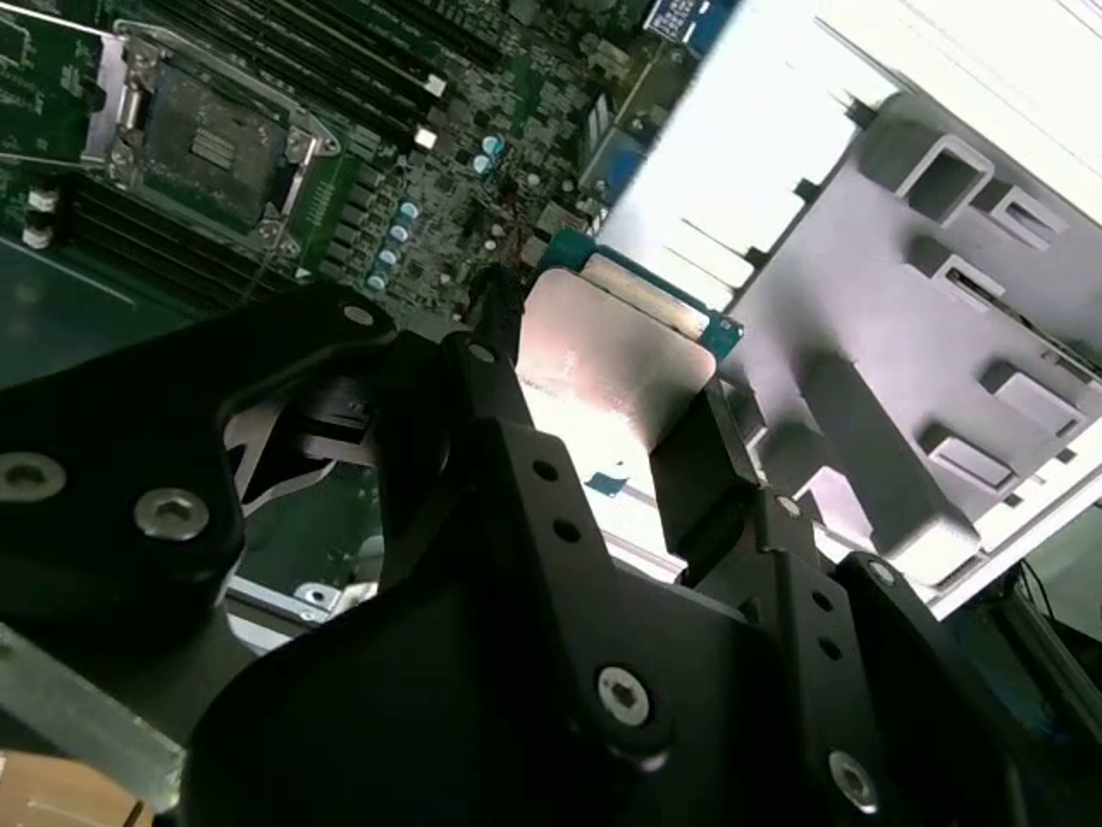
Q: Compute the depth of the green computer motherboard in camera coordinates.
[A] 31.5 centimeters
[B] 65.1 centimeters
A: [A] 31.5 centimeters
